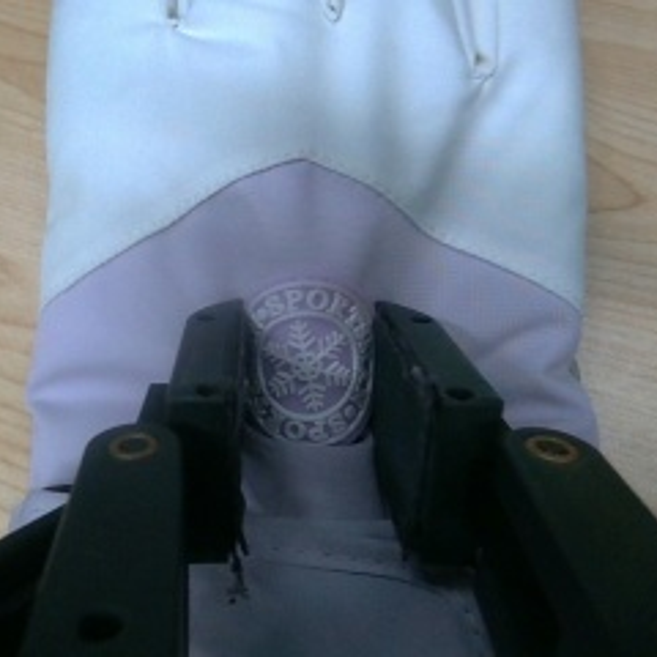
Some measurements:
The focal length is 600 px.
Tell me the width of the round embossed snowflake badge in the real world. -> ~1.8cm
Guess how far the round embossed snowflake badge is from the lens. -> ~9.5cm
